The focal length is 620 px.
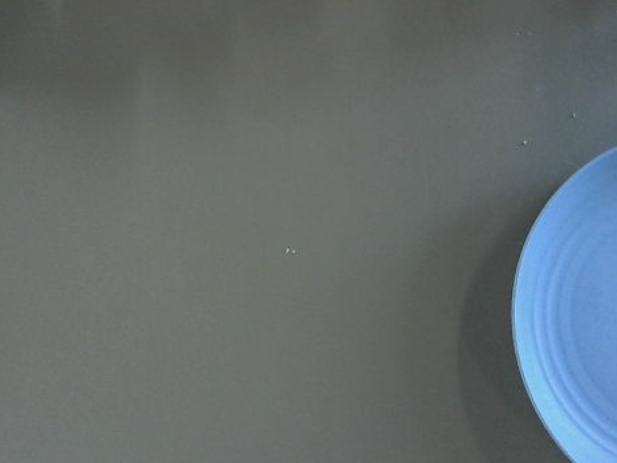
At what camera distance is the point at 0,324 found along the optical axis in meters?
0.378

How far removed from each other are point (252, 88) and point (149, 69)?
0.069 m

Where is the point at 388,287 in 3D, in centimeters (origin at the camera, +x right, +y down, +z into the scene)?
(4.9, 3.4, 38.4)

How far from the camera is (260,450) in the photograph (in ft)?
1.219

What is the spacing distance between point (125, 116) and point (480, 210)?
235 mm

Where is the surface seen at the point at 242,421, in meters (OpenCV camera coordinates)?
(-0.040, 0.114, 0.373)

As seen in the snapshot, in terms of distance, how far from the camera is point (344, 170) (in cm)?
39.2

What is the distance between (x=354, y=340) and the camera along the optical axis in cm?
38.0

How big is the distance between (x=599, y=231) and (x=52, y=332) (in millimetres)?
342

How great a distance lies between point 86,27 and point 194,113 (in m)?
0.093

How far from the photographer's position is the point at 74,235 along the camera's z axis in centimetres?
38.5

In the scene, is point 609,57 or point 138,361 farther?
point 609,57

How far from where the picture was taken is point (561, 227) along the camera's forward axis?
37.6cm

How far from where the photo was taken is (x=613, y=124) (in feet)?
1.307

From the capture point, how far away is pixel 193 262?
384mm

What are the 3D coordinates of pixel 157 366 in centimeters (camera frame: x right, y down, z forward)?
(-9.2, 8.3, 37.6)

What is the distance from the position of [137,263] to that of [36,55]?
154 millimetres

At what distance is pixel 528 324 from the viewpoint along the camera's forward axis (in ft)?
1.214

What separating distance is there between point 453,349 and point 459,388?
0.023m

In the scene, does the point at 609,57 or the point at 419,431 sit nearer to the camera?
the point at 419,431
